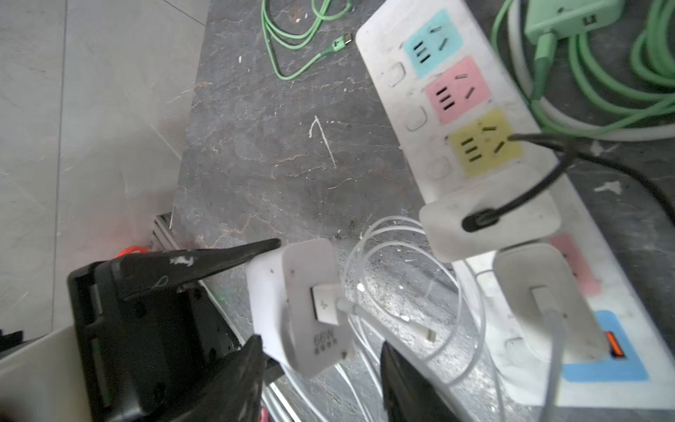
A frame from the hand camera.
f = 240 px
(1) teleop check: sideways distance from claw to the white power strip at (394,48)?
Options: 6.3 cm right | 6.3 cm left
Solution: 6.3 cm right
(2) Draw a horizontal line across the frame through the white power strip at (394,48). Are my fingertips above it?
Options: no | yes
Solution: no
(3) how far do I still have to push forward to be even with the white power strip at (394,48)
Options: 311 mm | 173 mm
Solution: 173 mm
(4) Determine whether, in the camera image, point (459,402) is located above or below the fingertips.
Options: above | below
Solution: below
